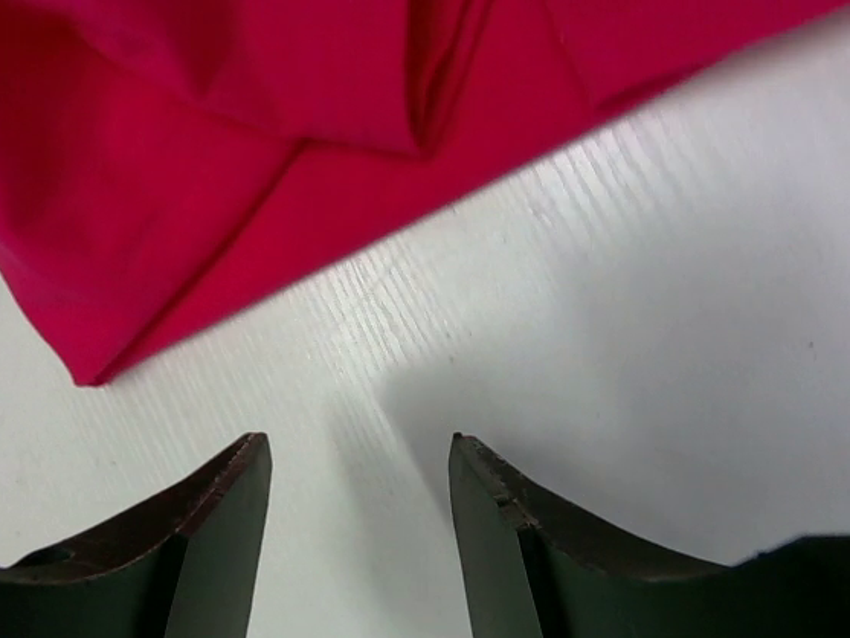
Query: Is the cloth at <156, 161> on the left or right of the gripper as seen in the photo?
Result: left
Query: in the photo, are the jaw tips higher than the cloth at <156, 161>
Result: no
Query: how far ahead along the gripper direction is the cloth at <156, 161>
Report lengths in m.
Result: around 0.080 m
